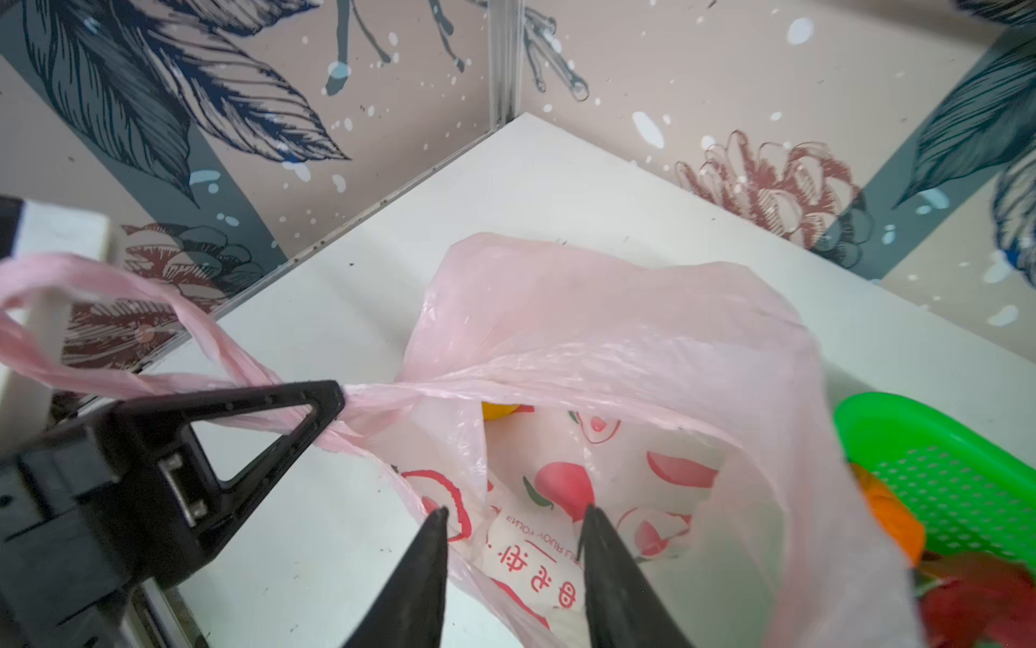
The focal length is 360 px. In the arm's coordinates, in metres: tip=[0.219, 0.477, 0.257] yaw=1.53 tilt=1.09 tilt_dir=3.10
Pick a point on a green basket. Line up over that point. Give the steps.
Green basket: at (897, 433)
Where the gripper would land: (513, 573)
Error right in the picture ≈ 0.305 m
Error up in the picture ≈ 0.081 m
Picture right, in the arm's axes = (cos(yaw), sin(yaw)) = (cos(1.53), sin(1.53)) = (0.041, 0.999)
Picture up, in the arm's axes = (-sin(yaw), cos(yaw)) = (-0.999, 0.041)
Move = error right × picture right + error up × picture up = 0.305 × (0.041, 0.999) + 0.081 × (-0.999, 0.041) = (-0.068, 0.308) m
New position = tip + move = (0.219, 0.477) + (-0.068, 0.308) = (0.151, 0.785) m
Distance to move = √((-0.068)² + 0.308²) = 0.315 m
Already lined up (within 0.02 m)? 0.315 ≥ 0.02, so no
